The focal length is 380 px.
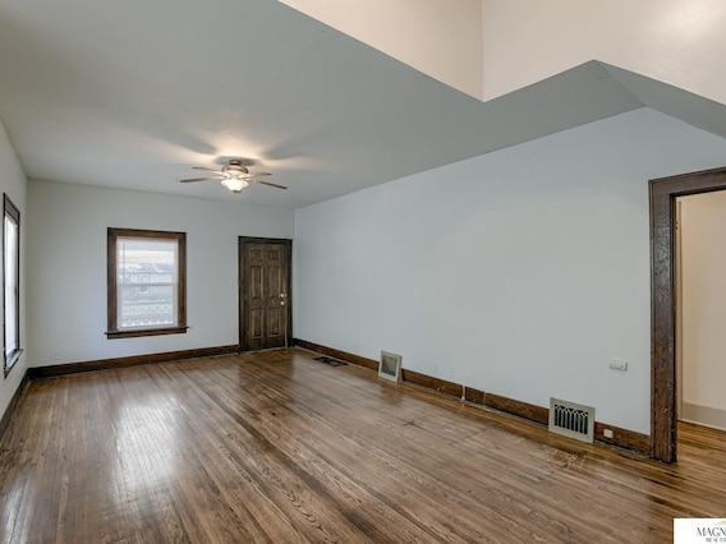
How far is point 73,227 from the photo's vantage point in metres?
5.72

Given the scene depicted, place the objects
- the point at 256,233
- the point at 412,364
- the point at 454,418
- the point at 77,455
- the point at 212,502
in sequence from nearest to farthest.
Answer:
the point at 212,502, the point at 77,455, the point at 454,418, the point at 412,364, the point at 256,233

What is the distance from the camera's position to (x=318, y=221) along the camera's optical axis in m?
7.26

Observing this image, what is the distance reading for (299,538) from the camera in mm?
2143

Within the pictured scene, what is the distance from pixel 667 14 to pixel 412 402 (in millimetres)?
3927

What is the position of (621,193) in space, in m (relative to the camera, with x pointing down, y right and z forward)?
(-0.67, 2.21, 3.24)

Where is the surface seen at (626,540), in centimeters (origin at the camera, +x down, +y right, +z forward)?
(150, 147, 211)

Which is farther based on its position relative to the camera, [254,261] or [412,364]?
[254,261]

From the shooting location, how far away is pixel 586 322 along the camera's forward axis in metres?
3.46

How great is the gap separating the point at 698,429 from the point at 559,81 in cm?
354

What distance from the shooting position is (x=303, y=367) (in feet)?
20.2

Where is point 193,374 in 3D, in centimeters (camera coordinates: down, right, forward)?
(153, -253, 566)

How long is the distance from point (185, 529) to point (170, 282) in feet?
16.7

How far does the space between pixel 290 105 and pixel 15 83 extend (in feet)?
6.28

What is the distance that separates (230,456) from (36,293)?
4.45m

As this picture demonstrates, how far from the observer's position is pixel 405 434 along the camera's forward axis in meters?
3.55

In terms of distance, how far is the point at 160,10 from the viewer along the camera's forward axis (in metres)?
1.91

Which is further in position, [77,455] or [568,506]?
[77,455]

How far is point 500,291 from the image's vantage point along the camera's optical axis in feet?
13.6

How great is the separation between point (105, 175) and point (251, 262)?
279 cm

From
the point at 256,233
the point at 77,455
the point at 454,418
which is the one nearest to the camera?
the point at 77,455

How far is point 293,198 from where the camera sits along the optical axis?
6.82 m

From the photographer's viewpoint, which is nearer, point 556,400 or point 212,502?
point 212,502
